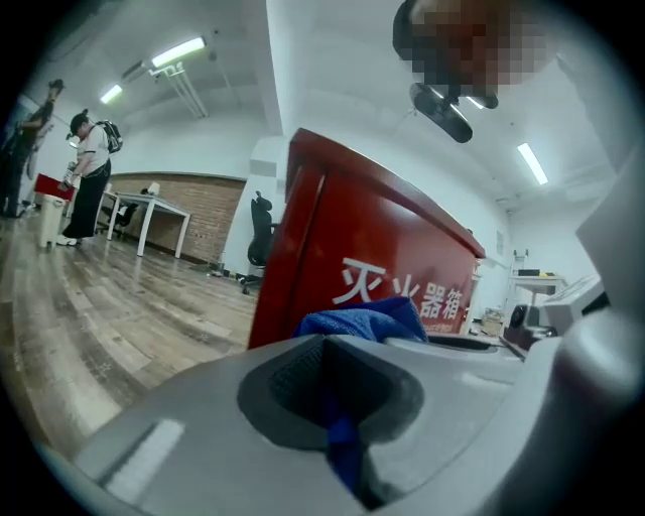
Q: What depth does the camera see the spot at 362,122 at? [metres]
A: The depth is 2.029 metres.
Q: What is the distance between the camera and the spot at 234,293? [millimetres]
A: 1207 millimetres, roughly.
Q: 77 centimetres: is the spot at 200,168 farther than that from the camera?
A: yes
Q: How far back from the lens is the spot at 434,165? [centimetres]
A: Roughly 216.1 centimetres.
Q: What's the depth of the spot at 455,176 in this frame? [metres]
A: Somewhere near 2.216 metres.
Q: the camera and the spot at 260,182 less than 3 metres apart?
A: yes
